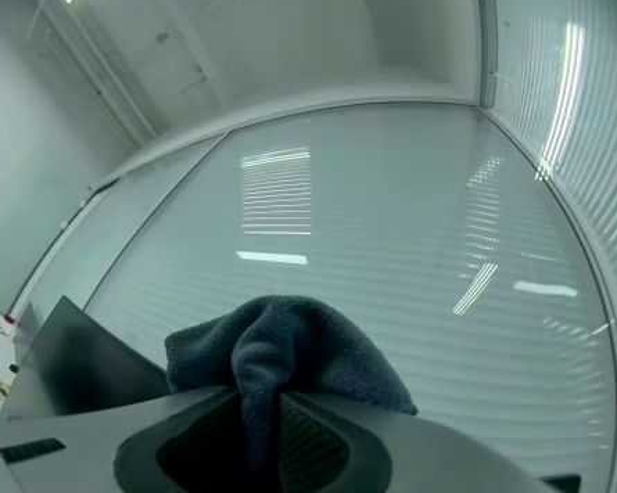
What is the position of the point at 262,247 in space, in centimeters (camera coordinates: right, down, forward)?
(-9.8, 0.0, 44.6)

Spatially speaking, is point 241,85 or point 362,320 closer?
point 362,320

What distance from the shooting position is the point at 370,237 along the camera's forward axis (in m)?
0.407

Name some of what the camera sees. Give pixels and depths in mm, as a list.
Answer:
- cloth (290, 338): 90 mm

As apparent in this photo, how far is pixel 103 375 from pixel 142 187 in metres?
1.322

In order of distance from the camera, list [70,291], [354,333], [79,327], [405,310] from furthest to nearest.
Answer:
[70,291]
[405,310]
[79,327]
[354,333]

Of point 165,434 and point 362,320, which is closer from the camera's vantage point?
point 165,434

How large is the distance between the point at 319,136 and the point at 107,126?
340.2 centimetres

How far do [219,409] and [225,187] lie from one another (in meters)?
0.716

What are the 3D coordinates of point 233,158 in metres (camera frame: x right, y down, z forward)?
(-0.307, -0.391, 0.849)

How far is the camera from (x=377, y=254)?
379mm

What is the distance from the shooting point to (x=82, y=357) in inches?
4.70

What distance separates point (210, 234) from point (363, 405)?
541 mm

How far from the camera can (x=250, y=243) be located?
18.23 inches

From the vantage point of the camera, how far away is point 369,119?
0.814 meters

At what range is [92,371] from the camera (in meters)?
0.110

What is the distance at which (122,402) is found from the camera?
0.095 metres

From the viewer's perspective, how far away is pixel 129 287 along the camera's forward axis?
0.452 meters
